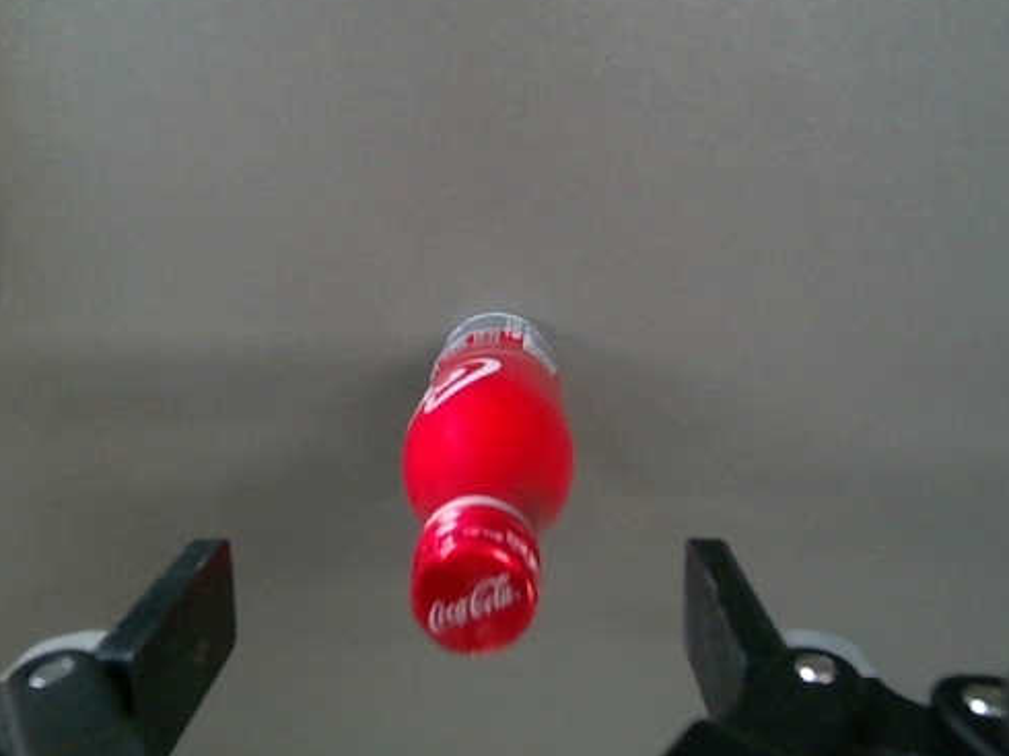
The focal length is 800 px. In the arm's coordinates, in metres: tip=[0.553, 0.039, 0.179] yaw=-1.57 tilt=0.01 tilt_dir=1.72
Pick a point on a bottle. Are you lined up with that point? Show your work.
Bottle: at (486, 448)
Going straight down, the gripper lands at: (452, 537)
Offset right in the image ≈ 0.006 m
Offset up in the image ≈ 0.005 m
Image right, in the arm's axes = (cos(yaw), sin(yaw)) = (cos(-1.57), sin(-1.57)) = (0.001, -1.000)
Image up, in the arm's axes = (-sin(yaw), cos(yaw)) = (1.000, 0.001)
Move = offset right × image right + offset up × image up = 0.006 × (0.001, -1.000) + 0.005 × (1.000, 0.001) = (0.005, -0.006) m
New position = tip + move = (0.553, 0.039) + (0.005, -0.006) = (0.558, 0.033) m
Length of the move = √(0.005² + (-0.006)²) = 0.008 m
Lined up (within 0.02 m)? 0.008 < 0.02, so yes
